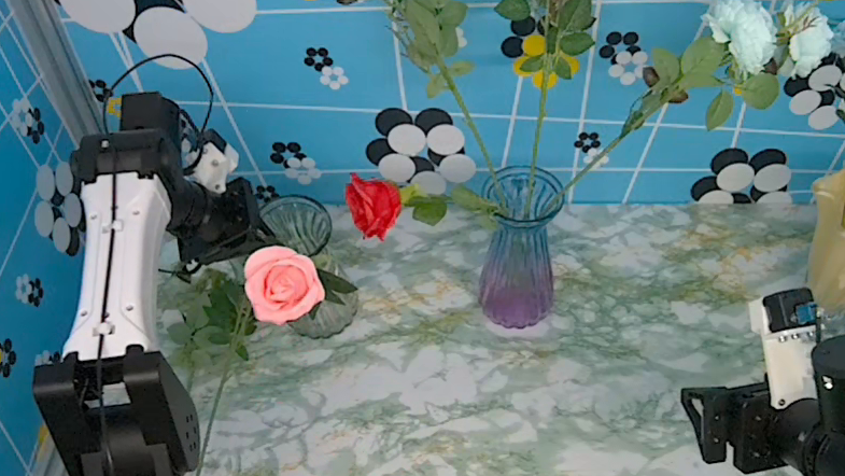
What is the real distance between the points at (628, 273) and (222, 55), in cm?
64.1
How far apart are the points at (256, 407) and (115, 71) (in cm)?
49.1
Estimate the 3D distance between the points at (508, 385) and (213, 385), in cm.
38.3
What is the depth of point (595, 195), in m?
1.241
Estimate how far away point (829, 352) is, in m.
0.556
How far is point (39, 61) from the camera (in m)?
1.013
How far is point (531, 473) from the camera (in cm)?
96.2
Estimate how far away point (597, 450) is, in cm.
98.1
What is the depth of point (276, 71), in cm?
107.4
